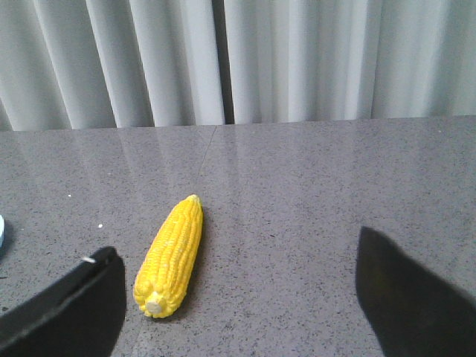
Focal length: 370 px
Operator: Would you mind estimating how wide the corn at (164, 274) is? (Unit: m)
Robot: Width-wise, the corn at (164, 274) comes in at 0.047 m.
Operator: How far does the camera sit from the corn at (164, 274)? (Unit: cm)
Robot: The range from the camera to the corn at (164, 274) is 34.3 cm.
